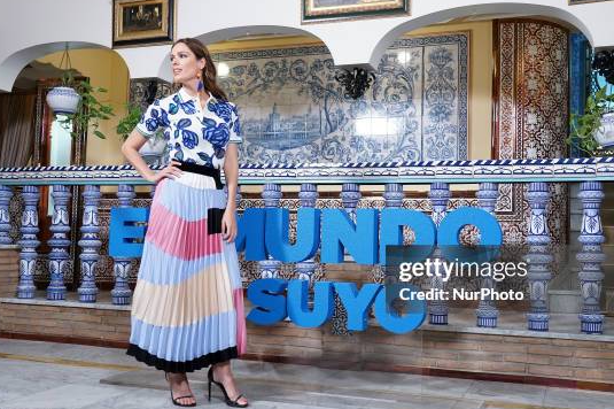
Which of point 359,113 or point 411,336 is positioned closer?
point 411,336

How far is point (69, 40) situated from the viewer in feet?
20.7

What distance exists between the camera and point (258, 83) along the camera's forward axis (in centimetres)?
906

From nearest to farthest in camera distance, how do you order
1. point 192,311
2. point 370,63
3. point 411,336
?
point 192,311 → point 411,336 → point 370,63

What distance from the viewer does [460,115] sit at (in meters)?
8.12

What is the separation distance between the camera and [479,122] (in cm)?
810

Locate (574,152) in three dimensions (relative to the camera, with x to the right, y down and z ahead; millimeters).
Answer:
(3398, -664, 8956)

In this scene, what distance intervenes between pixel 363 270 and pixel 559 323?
1299 mm

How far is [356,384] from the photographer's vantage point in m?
4.17

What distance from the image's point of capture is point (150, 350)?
3.65 m

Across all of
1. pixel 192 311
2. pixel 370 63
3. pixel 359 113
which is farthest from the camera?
pixel 359 113

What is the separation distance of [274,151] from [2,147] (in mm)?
3902

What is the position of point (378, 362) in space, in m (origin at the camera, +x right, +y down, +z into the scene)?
(0.45, 0.99, 4.45)

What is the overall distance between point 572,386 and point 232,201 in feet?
7.53

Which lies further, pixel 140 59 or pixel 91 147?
pixel 91 147

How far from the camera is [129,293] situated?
5.50 meters

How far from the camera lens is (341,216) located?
4.57 meters

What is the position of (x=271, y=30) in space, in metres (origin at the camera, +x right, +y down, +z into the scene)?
(-0.29, -1.42, 5.82)

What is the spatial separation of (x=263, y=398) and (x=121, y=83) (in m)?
6.69

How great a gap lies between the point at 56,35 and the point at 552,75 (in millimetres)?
5315

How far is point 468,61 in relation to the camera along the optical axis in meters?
8.14

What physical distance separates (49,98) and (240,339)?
4.11 meters
